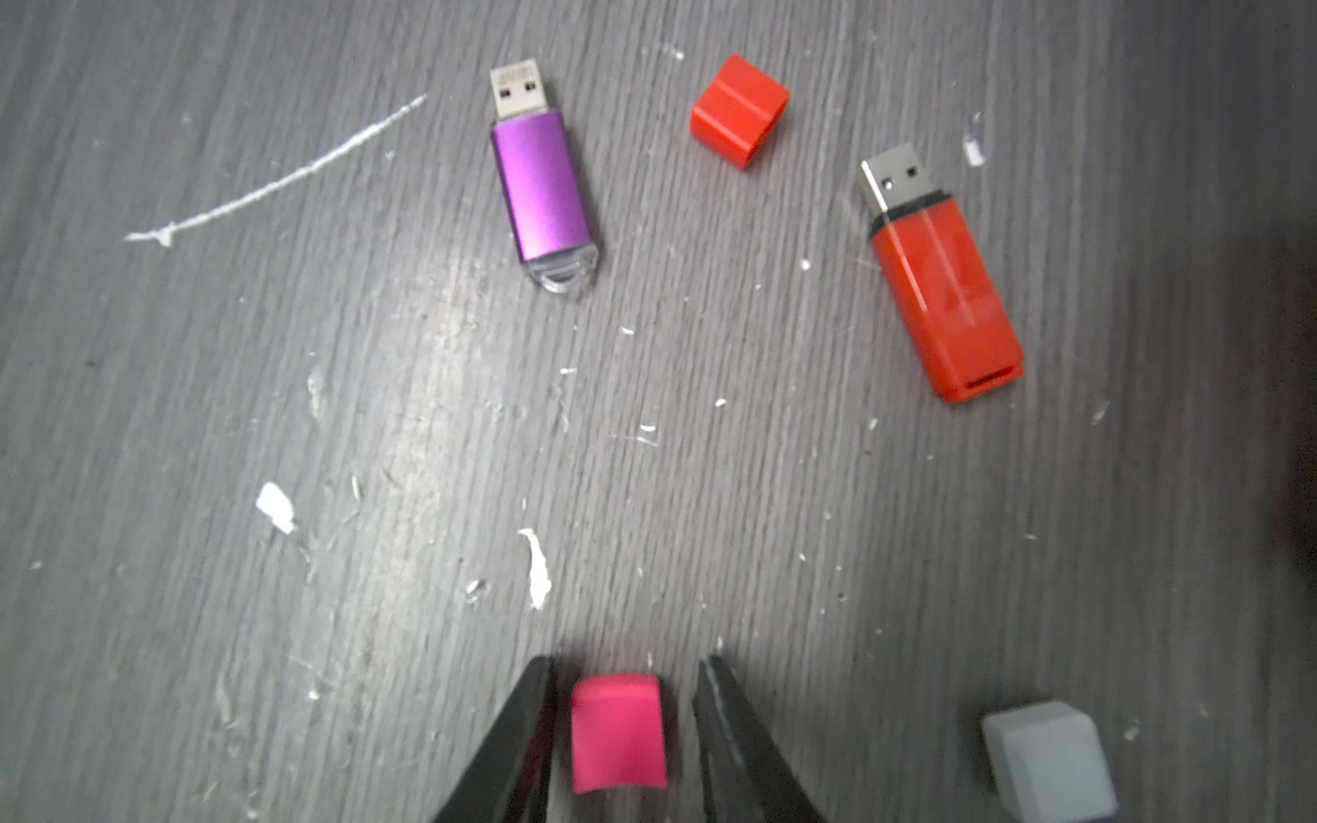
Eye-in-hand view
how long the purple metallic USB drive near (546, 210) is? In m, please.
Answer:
0.053 m.
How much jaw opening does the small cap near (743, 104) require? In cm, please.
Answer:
1.7 cm.
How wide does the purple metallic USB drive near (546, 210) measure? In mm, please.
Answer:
16 mm.
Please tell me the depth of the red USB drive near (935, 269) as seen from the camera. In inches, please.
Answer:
3.8 in.
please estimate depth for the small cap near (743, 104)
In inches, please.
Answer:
4.0 in.
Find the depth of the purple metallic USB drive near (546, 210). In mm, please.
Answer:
101 mm.
